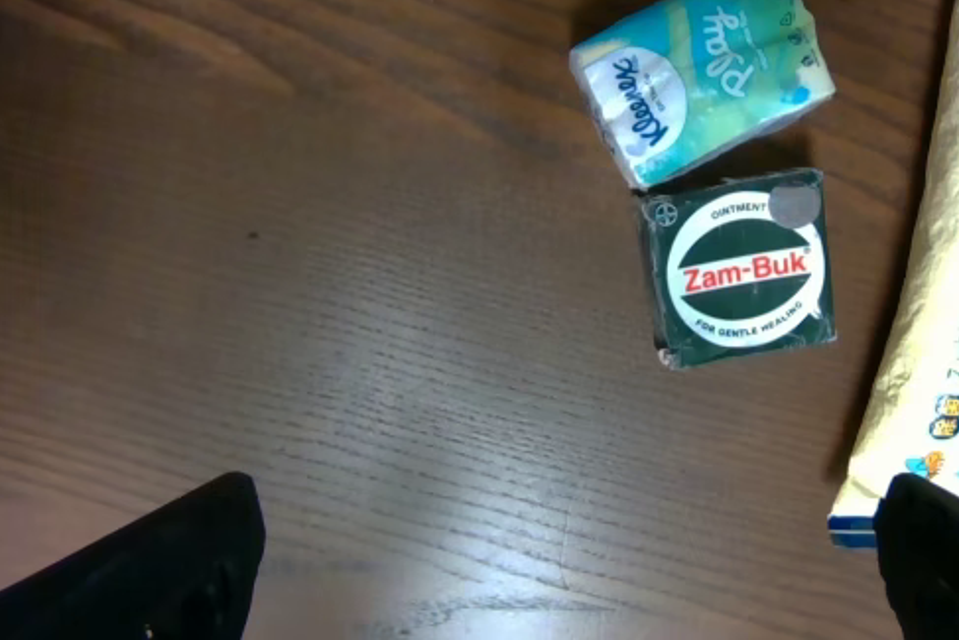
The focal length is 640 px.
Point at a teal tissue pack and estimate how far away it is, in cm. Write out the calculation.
Position in the image: (702, 71)
Endpoints: (598, 121), (811, 21)
Apparent size = sqrt((811 - 598)^2 + (121 - 21)^2) = 235 px
True size ≈ 7.5 cm
Depth = focal length * true size / apparent size = 640 * 7.5 / 235 = 20.4 cm
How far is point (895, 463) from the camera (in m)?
0.235
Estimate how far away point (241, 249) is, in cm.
24.1
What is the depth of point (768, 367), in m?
0.257
